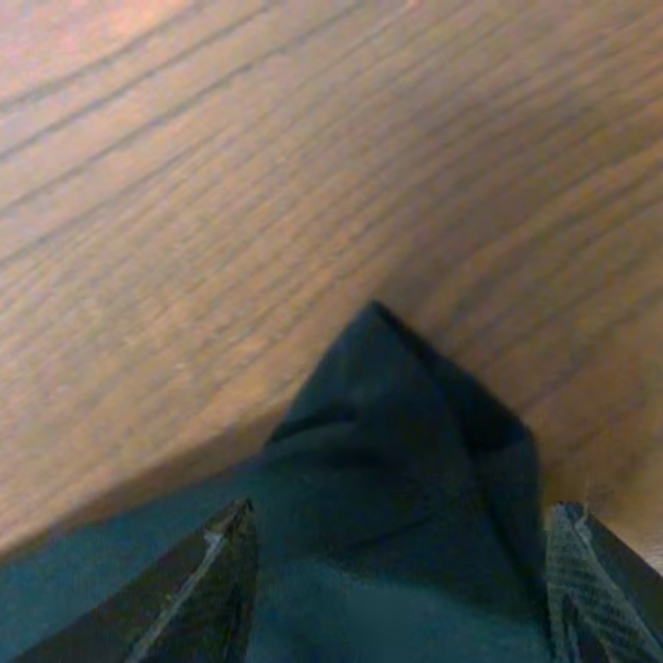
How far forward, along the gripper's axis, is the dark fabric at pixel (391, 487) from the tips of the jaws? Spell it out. thirty-nine millimetres
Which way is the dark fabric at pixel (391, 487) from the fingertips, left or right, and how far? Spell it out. three millimetres to the left
